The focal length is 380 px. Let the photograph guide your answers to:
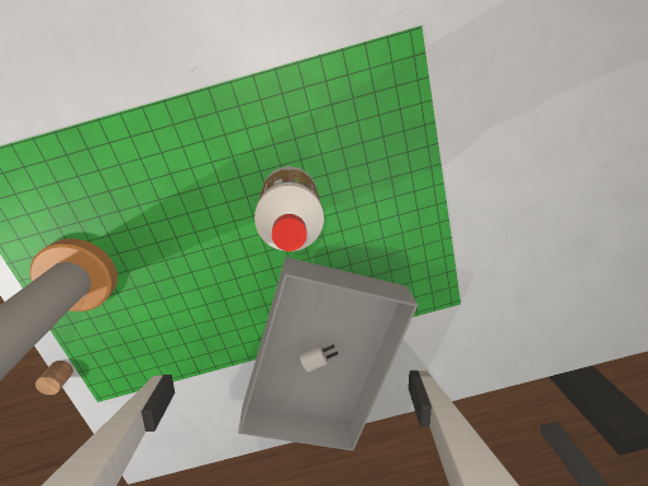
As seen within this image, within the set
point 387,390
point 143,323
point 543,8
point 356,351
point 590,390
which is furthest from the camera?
point 590,390

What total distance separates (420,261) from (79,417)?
1.705 meters

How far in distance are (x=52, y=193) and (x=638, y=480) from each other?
286.9cm

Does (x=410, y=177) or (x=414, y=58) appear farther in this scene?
(x=410, y=177)

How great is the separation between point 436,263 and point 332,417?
28.7 centimetres

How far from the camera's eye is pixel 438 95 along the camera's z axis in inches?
16.67

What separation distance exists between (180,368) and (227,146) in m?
0.318

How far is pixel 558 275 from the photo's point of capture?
1.722 ft

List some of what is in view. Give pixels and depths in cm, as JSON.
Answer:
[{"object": "cylinder", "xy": [55, 377], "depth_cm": 48.4}, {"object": "bottle", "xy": [289, 210], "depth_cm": 33.3}, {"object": "charger", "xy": [317, 357], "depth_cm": 51.1}, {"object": "tray", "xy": [348, 375], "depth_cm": 55.4}]

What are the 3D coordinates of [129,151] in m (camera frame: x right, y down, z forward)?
(-0.214, -0.101, 0.417)

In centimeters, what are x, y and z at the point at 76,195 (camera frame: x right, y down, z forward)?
(-28.2, -5.4, 43.0)

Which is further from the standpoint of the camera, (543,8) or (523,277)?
(523,277)

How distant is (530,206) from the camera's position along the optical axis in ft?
1.585

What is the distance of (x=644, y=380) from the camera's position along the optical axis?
1747 millimetres

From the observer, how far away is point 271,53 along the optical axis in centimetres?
39.4

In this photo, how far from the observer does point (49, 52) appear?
378 millimetres

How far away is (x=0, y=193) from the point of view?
0.422m

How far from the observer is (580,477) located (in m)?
1.551
